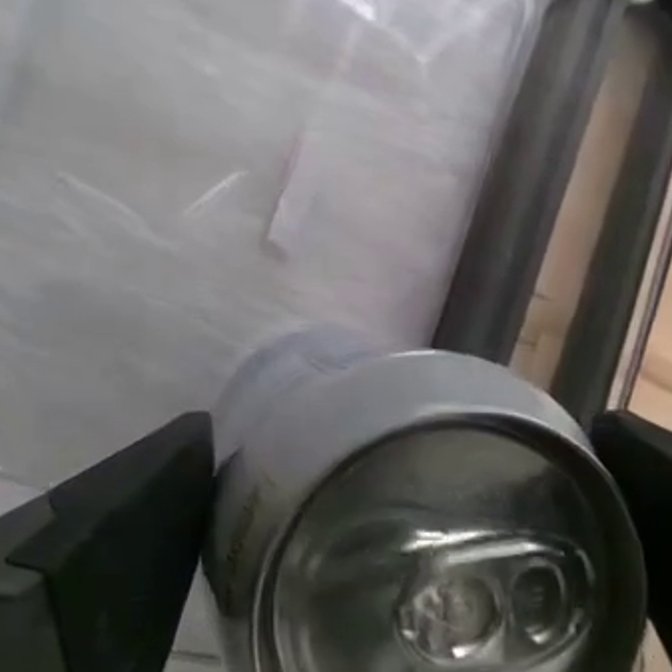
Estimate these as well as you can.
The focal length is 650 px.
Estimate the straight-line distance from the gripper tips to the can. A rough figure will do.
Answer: 26 mm
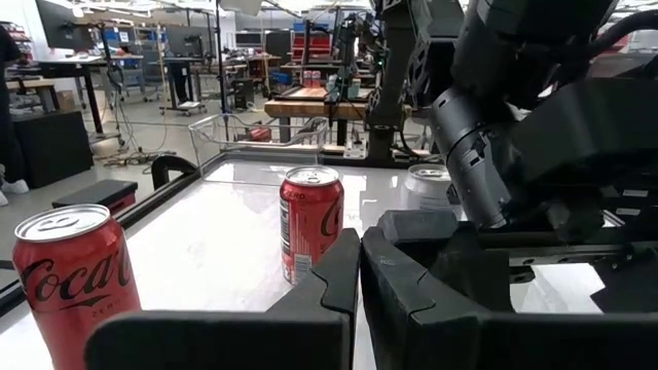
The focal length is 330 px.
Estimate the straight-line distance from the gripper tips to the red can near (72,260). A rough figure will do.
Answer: 218 mm
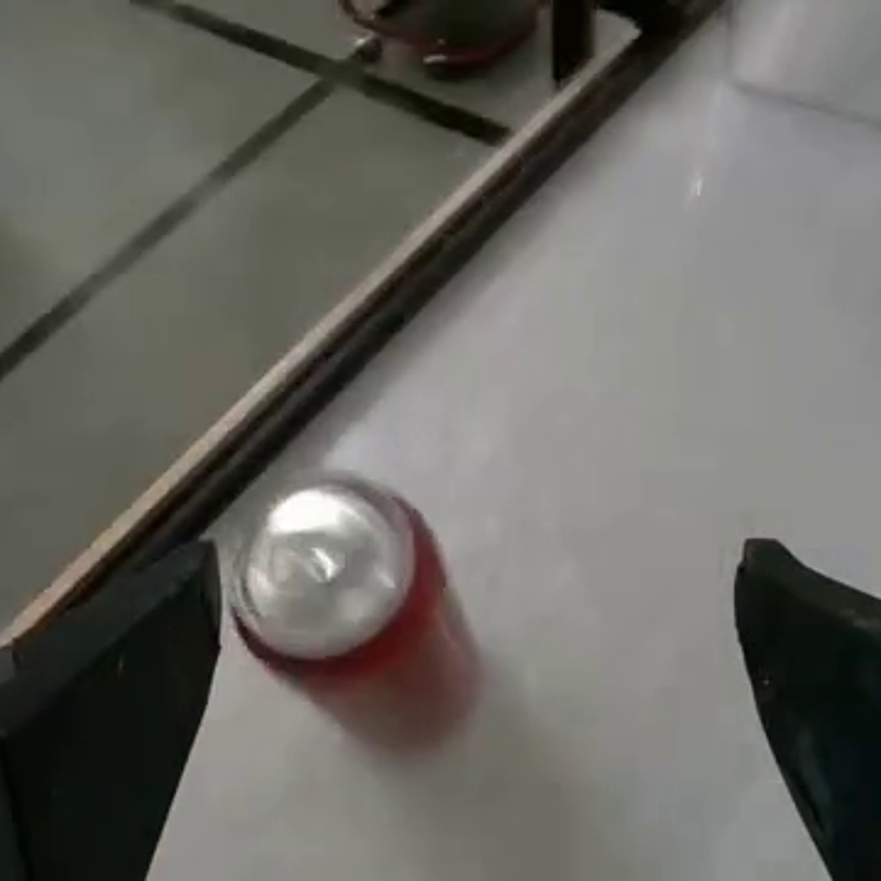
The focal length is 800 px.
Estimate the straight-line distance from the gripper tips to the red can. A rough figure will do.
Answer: 113 mm
